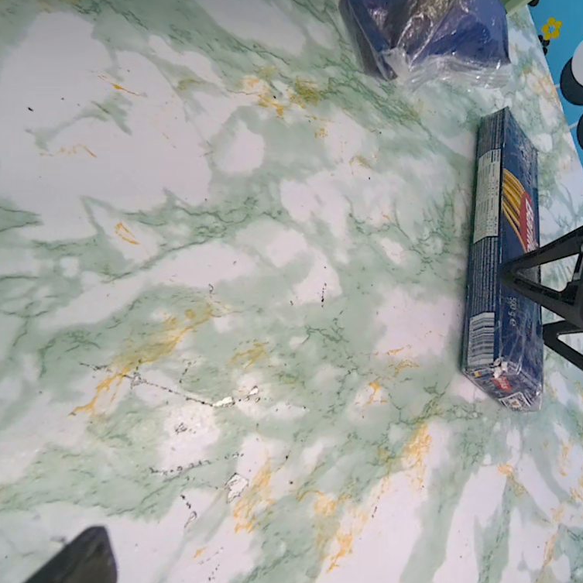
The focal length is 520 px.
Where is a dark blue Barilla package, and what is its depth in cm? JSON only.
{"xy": [500, 334], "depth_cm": 38.2}
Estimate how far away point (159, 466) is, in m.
0.219
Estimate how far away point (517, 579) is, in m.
0.366
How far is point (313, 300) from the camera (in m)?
0.309
